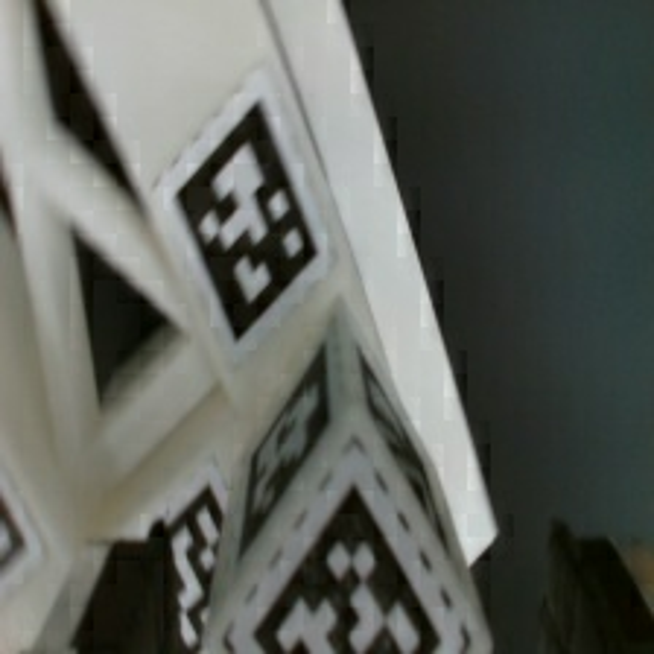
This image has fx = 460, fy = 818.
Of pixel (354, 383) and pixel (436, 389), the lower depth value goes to pixel (354, 383).
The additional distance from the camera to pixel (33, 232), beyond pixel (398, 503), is 25 mm.
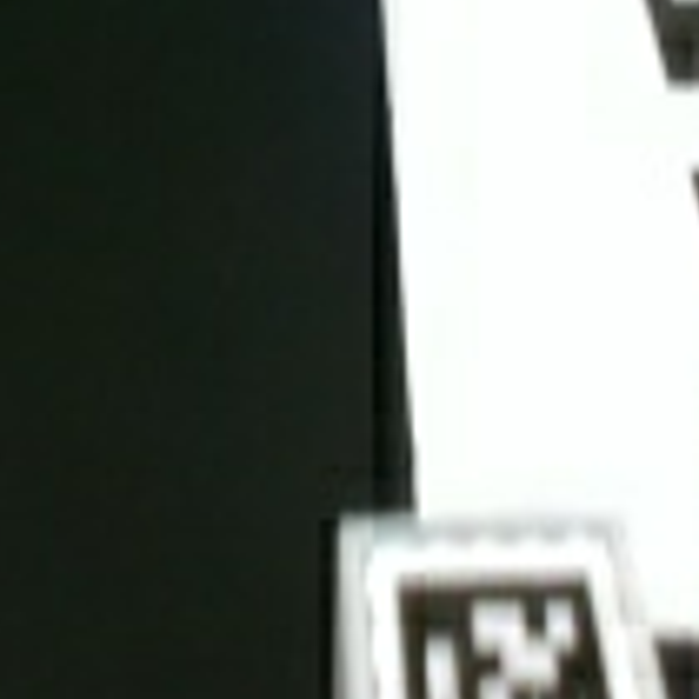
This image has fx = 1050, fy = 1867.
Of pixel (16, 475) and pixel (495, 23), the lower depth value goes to pixel (16, 475).
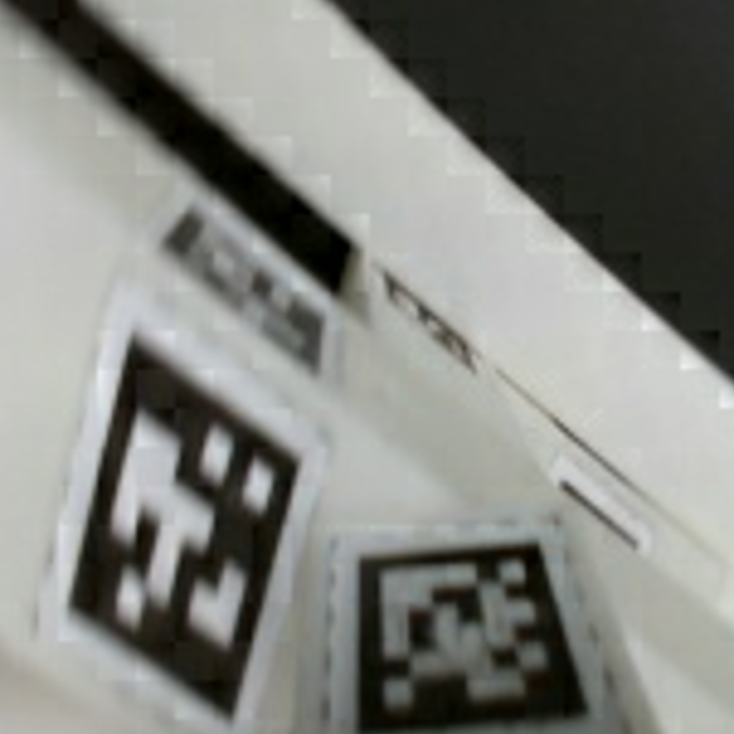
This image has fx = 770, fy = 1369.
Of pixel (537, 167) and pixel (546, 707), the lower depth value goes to pixel (546, 707).
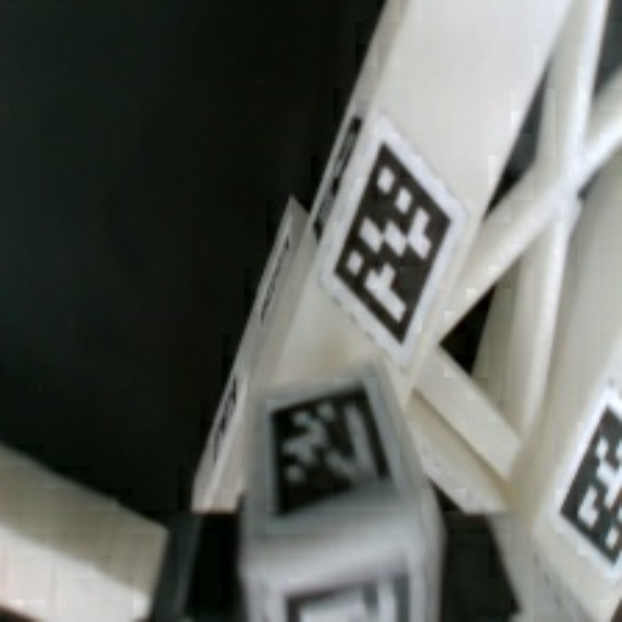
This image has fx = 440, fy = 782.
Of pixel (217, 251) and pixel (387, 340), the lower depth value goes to pixel (387, 340).
